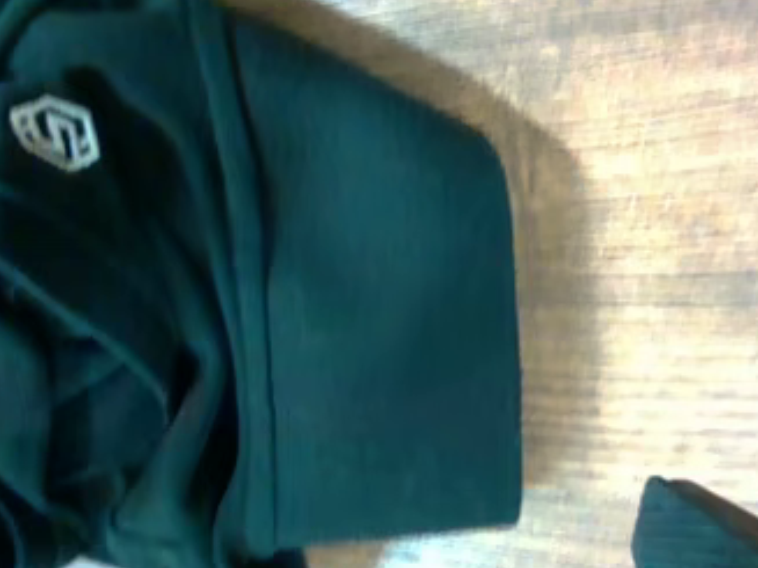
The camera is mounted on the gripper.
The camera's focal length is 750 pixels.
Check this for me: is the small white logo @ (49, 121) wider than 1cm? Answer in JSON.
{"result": true}
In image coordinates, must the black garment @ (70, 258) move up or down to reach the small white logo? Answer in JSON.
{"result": "up"}
